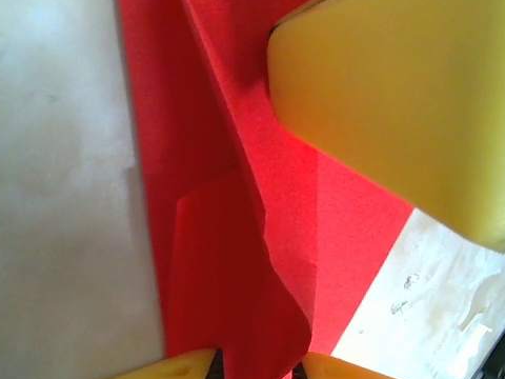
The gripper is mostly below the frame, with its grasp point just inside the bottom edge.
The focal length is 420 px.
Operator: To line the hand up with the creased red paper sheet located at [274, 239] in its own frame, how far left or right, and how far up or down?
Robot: Go 0.4 centimeters right and 2.7 centimeters up.
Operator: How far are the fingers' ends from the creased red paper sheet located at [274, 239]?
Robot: 3.0 centimeters from the fingertips.
